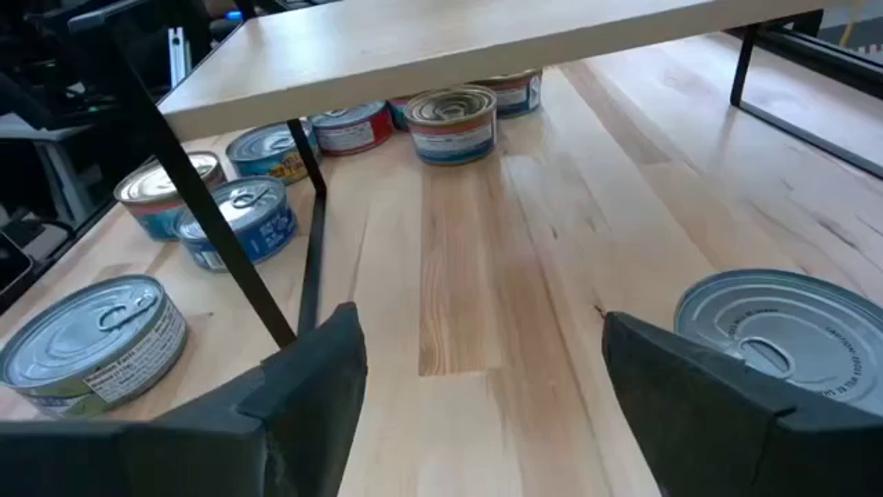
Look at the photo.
Relative to the gripper, how far over to the left or right is the silver-topped tin seen at x=770, y=316, in m? Number only. Positive means right. Answer: +0.157
Is the gripper lined up with the red-sided tin seen at x=353, y=130 to within 0.05 m? Answer: Nope.
Along the approach axis only, how far from the fingertips to the silver-topped tin seen at x=770, y=316, in m? Number only. Answer: 0.108
I need to line up with the red-banded tuna tin seen at x=451, y=118. How far sideways, in m? Number only. Count right as positive. Answer: -0.007
What is the forward (approach-axis) distance from the jaw tips to the red-sided tin seen at x=353, y=130, in m? Number only. Answer: 0.391
State the up/down offset of the red-banded tuna tin seen at x=451, y=118 from the gripper's pointing line in the end effector's frame. Give it in m. Number only. Positive means down. Answer: -0.024
Teleop check — nudging the hand 0.5 m forward, would it still be short of the red-banded tuna tin seen at x=451, y=118? Answer: Nope.
